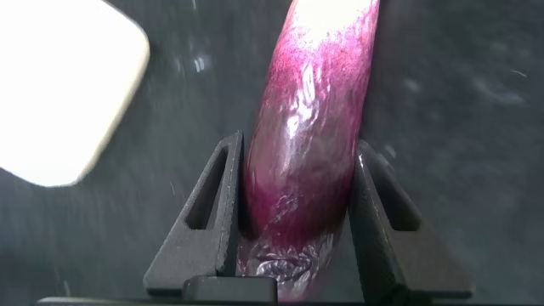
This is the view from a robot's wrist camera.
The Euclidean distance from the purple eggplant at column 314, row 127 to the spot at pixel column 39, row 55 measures twelve centimetres.
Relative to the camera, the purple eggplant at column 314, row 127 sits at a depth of eleven centimetres.
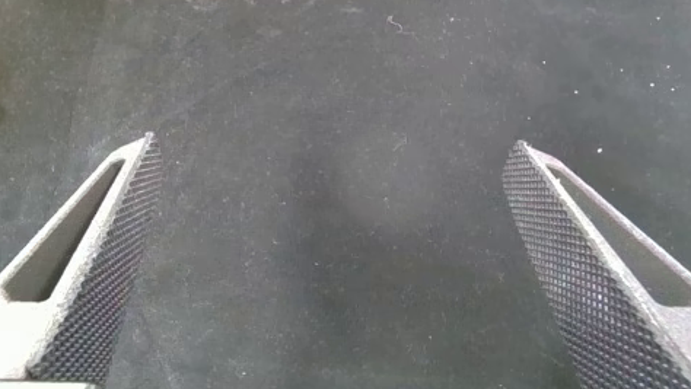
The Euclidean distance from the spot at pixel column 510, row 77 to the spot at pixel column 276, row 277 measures fifteen centimetres.
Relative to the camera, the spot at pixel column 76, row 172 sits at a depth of nineteen centimetres.
